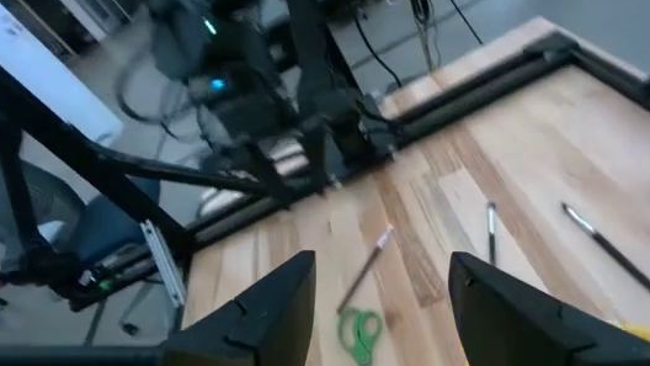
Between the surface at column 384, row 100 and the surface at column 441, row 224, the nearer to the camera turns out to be the surface at column 441, row 224.
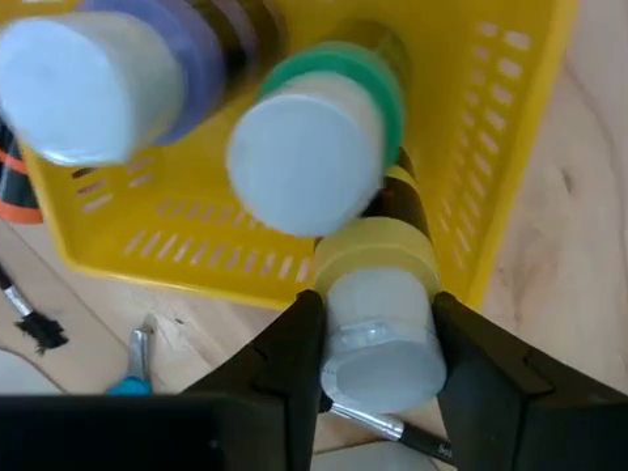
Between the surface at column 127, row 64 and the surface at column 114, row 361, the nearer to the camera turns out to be the surface at column 127, row 64.
